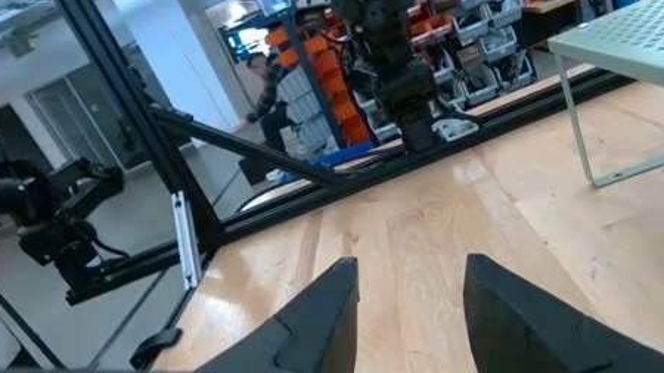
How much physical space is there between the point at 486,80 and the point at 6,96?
4.458 meters

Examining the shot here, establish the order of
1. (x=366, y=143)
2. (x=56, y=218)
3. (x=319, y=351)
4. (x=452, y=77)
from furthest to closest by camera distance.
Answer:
1. (x=366, y=143)
2. (x=452, y=77)
3. (x=56, y=218)
4. (x=319, y=351)

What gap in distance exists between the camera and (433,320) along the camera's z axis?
0.379 metres

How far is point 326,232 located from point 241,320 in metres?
0.168

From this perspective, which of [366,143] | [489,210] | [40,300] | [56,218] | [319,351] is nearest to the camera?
[319,351]

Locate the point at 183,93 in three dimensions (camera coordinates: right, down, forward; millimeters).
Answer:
(-1504, -945, 4955)

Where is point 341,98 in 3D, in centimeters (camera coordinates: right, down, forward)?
(5.6, -48.1, 260.9)

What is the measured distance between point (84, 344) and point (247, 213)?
96.96 inches

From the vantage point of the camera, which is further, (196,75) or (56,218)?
(196,75)

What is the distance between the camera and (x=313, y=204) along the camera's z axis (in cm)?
72.5

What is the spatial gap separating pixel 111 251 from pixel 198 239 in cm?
20.8

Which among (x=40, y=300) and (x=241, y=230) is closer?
(x=241, y=230)

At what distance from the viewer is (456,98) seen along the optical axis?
2165 mm

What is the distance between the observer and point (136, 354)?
0.537 meters

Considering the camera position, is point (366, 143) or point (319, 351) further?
point (366, 143)

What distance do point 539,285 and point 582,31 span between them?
21.1cm

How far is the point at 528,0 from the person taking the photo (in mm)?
2072

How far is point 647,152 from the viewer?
462 mm

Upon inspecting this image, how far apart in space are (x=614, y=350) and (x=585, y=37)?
0.365 metres

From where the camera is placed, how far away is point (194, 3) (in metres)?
4.787

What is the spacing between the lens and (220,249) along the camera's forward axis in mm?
751

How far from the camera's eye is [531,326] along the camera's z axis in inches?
2.73

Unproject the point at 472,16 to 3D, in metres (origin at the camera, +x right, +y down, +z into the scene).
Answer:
(0.614, -0.737, 2.044)
